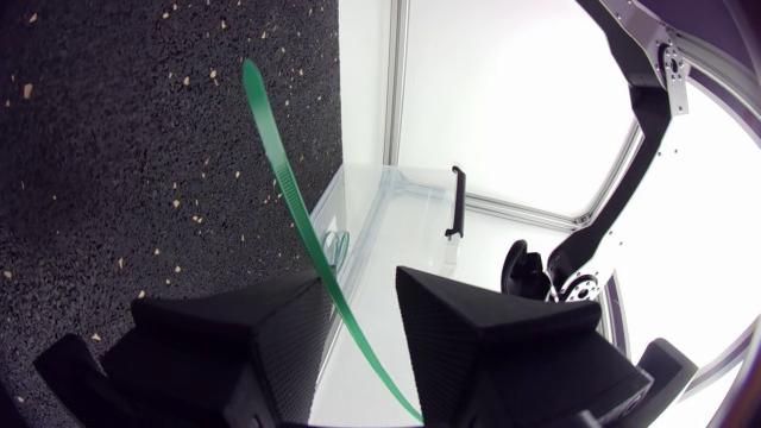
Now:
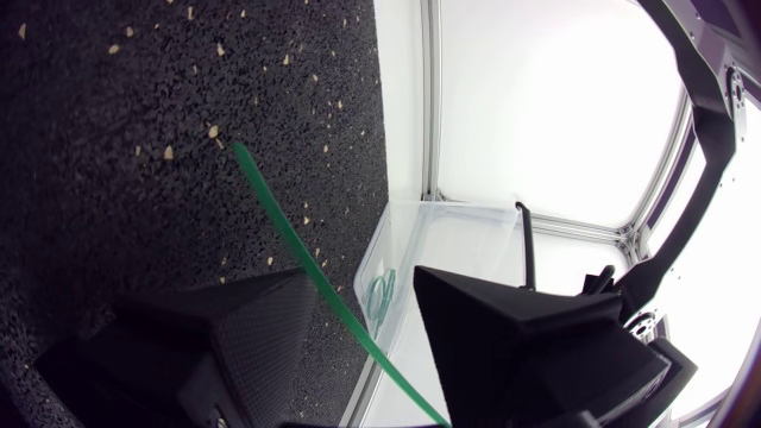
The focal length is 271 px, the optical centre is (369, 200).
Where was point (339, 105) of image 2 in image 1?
[300, 72]
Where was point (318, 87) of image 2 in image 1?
[284, 57]
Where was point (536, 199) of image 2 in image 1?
[497, 183]
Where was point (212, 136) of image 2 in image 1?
[212, 76]
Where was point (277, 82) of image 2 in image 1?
[256, 49]
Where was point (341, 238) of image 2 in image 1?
[296, 179]
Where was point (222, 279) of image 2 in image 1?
[203, 175]
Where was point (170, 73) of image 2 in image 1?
[194, 34]
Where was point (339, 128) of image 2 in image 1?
[299, 90]
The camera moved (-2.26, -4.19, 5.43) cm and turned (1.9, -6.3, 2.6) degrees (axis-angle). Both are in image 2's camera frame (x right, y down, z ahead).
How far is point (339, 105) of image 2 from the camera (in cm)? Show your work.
In image 1: (300, 72)
Lens distortion: too large to triangulate
Depth by eye ~ 18.5 cm
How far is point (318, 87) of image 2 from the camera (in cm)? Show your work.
In image 1: (284, 57)
Lens distortion: too large to triangulate
Depth by eye ~ 15.5 cm
